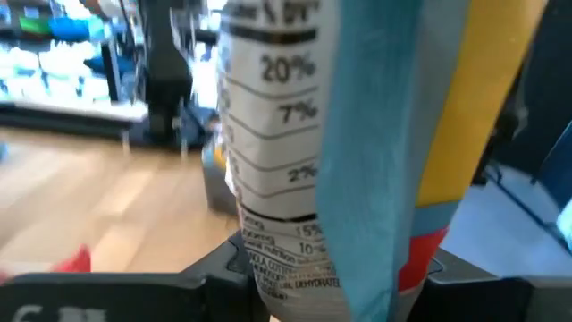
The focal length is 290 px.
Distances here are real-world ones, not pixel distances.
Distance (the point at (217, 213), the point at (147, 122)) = 0.281 m
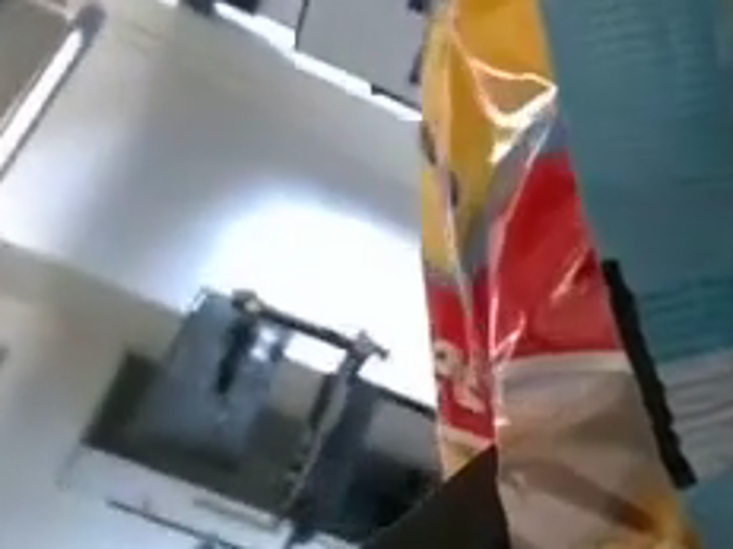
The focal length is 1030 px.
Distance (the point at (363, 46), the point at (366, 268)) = 0.888 m
